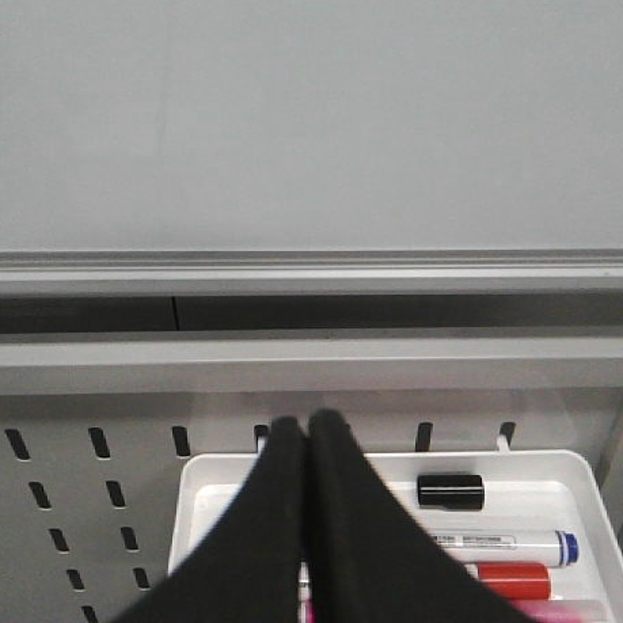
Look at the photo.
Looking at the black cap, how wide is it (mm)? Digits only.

17

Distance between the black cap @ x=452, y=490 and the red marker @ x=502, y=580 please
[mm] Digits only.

45

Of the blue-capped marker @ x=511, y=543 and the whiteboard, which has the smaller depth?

whiteboard

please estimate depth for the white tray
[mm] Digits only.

321

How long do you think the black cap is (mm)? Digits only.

32

